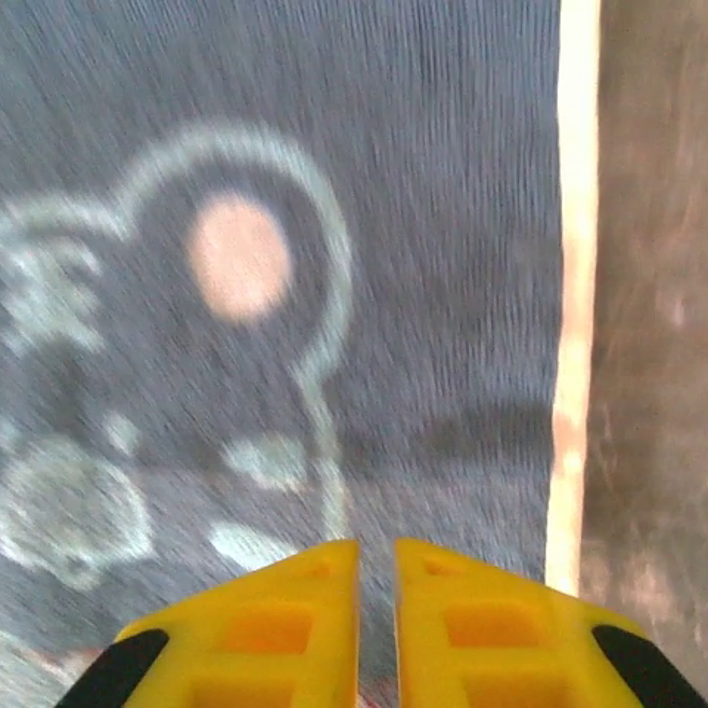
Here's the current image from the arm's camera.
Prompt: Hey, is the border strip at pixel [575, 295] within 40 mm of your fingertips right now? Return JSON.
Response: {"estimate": false}

